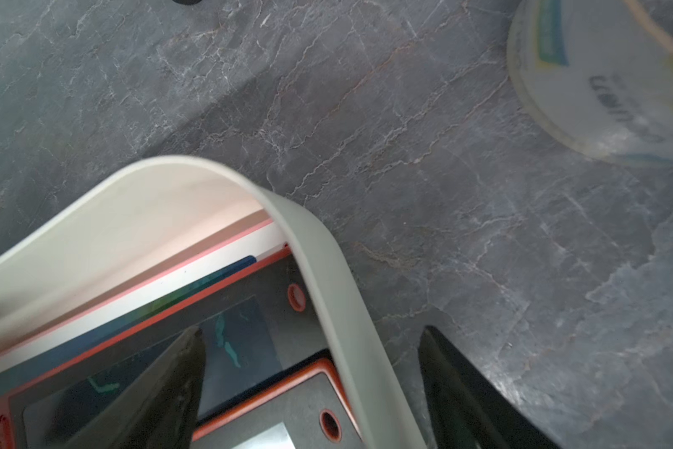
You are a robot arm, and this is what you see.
Distance from the claw tips to the tape roll is estimated at 4.8 inches.
For the fingers to line up with the tablet at 38,355, the hand should shift 6.5 inches to the left.
In the wrist view, the vertical jog that puts the tool tip in line with the tablet at 38,355 is 2.8 inches down.
The remaining forward travel before the fingers are even with the tablet at 38,355 is 1.8 inches.
